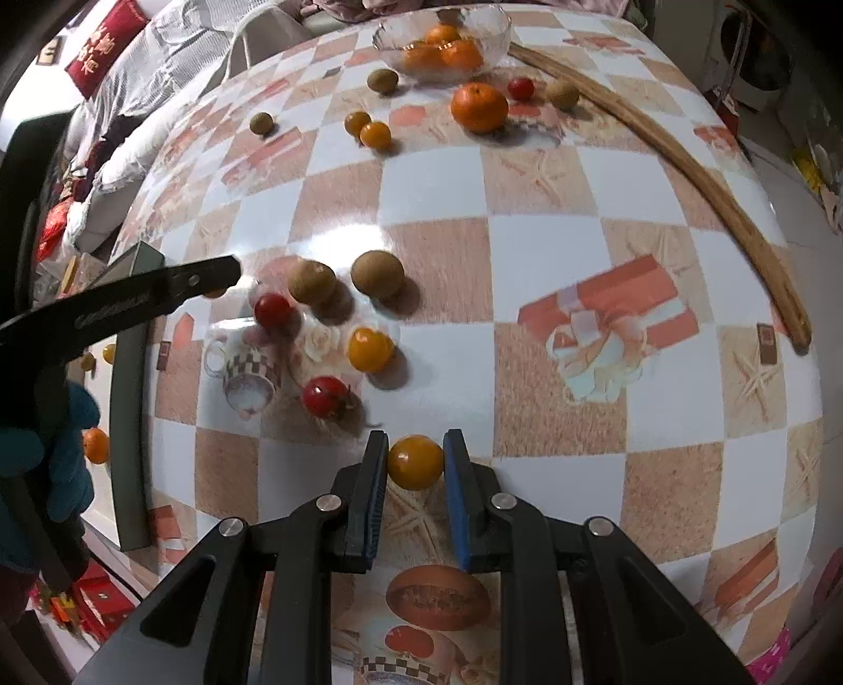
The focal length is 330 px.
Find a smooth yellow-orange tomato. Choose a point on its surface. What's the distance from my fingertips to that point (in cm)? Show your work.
Where the fingertips would meet: pixel (416, 448), depth ≈ 12.9 cm
Smooth yellow-orange tomato: pixel (414, 460), depth ≈ 11.3 cm
Forward = object depth − fingertip depth = 11.3 − 12.9 = -1.6 cm
Right of the fingertips ≈ -0.1 cm
Down from the fingertips ≈ 0.0 cm
Total distance = √(forward² + right² + down²) = √((-1.6)² + (-0.1)² + 0.0²) = 1.6 cm
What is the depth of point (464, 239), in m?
0.17
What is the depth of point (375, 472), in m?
0.09
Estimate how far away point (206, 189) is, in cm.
25.2
